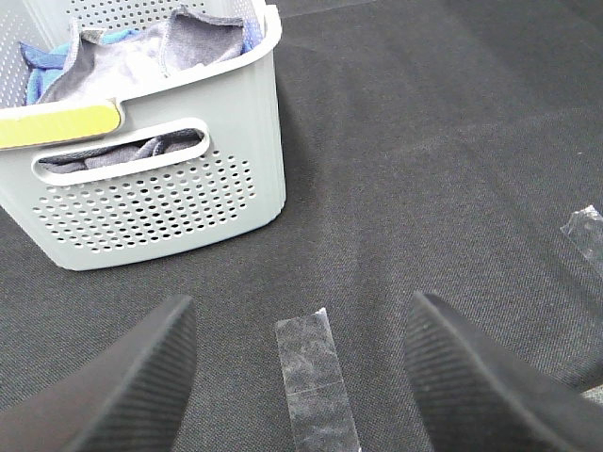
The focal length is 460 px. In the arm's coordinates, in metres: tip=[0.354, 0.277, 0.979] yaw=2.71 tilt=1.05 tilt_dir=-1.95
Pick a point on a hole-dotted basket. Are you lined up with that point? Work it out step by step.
Hole-dotted basket: pixel (170, 207)
Going straight down, the gripper lands: below the picture
Offset right in the picture ≈ -0.118 m
Offset up in the picture ≈ 0.190 m
Picture right, in the arm's axes = (cos(yaw), sin(yaw)) = (cos(2.71), sin(2.71)) = (-0.908, 0.418)
Picture up, in the arm's axes = (-sin(yaw), cos(yaw)) = (-0.418, -0.908)
Move = offset right × picture right + offset up × picture up = -0.118 × (-0.908, 0.418) + 0.190 × (-0.418, -0.908) = (0.028, -0.222) m
Goal = tip + move = (0.354, 0.277) + (0.028, -0.222) = (0.382, 0.055) m
Length of the move = √(0.028² + (-0.222)²) = 0.224 m
Lined up (within 0.02 m)? 0.224 ≥ 0.02, so no
